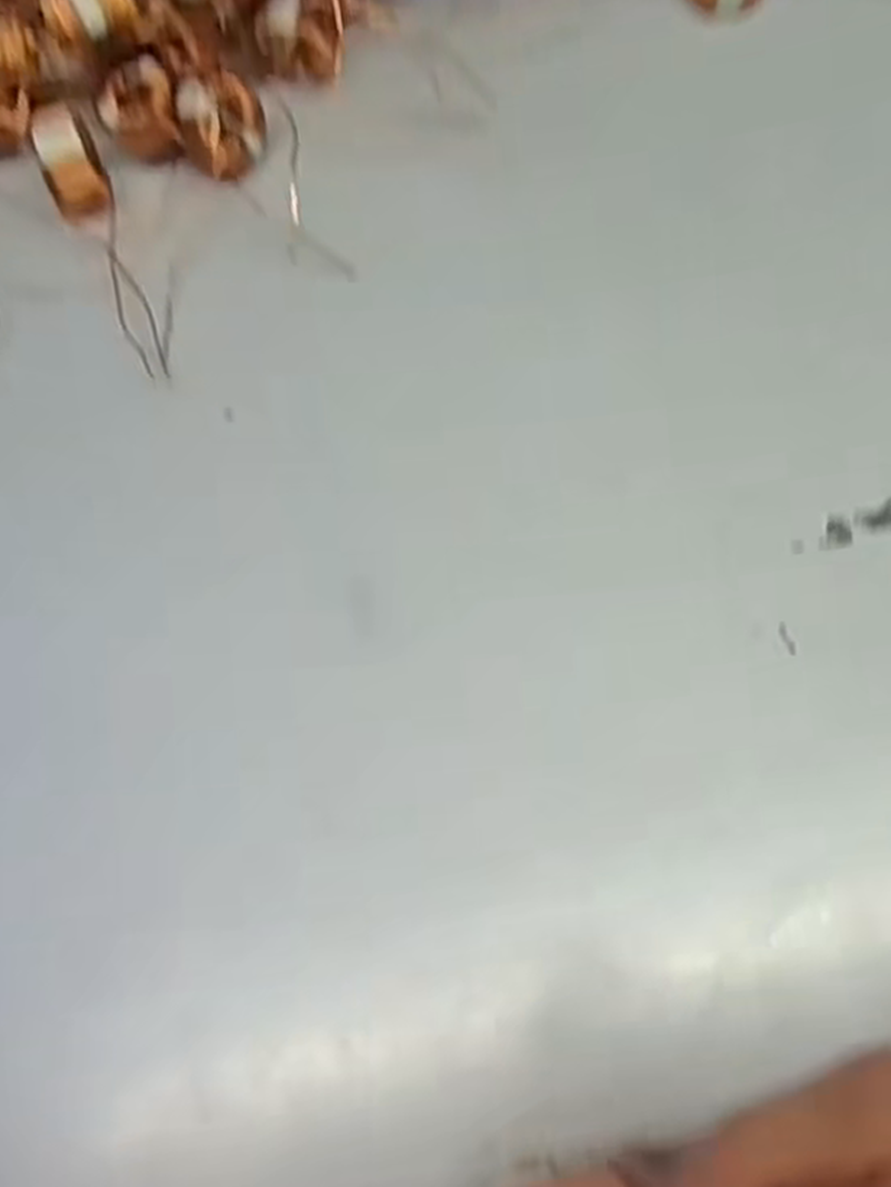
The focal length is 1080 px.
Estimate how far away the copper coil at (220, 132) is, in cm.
31.5
